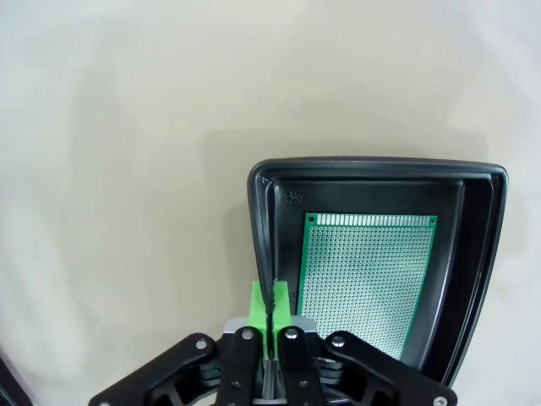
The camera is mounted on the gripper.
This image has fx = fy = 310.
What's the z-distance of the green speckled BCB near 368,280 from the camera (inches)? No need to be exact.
around 7 inches
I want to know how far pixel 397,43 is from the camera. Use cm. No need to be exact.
around 14 centimeters
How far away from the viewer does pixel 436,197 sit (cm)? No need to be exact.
around 16 centimeters
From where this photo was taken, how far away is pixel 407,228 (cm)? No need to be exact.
around 16 centimeters
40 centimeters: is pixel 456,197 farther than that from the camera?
no
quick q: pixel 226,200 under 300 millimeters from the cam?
yes
